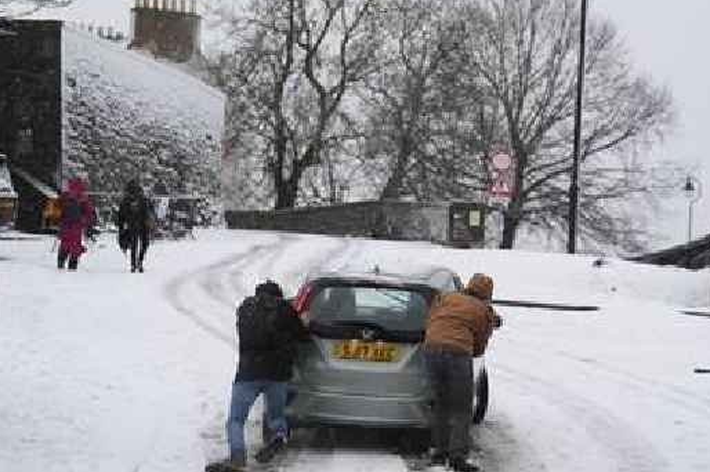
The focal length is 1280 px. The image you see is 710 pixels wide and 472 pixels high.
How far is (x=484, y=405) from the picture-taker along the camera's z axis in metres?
11.9

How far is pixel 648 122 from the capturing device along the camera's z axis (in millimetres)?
54292

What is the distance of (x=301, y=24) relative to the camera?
52.0 metres

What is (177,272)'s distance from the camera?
23984mm

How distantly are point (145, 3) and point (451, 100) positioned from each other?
13210 millimetres

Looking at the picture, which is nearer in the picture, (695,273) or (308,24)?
(695,273)

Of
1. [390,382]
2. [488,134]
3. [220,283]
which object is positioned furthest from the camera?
[488,134]

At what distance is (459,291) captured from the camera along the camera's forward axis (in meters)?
10.7

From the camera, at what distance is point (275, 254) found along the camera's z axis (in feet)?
95.9

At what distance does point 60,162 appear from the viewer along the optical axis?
31.1 metres

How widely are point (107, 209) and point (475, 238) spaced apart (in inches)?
379

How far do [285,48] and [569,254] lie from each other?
2486cm

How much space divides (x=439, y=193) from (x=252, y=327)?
42476 millimetres

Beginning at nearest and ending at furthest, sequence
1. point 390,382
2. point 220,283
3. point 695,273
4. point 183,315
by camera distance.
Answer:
point 390,382 < point 183,315 < point 220,283 < point 695,273

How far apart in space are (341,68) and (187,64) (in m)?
6.45

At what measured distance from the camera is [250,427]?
1147 centimetres

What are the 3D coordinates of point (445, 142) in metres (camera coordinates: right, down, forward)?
(3.67, -3.79, 51.66)

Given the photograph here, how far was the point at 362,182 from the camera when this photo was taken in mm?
55699

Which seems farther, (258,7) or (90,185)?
(258,7)

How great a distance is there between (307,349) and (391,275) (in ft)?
3.91

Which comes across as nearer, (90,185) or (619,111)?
(90,185)

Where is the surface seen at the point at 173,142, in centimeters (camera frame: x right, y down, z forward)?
(-544, -280, 3832)

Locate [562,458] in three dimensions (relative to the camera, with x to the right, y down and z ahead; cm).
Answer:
(171, 184, 1048)
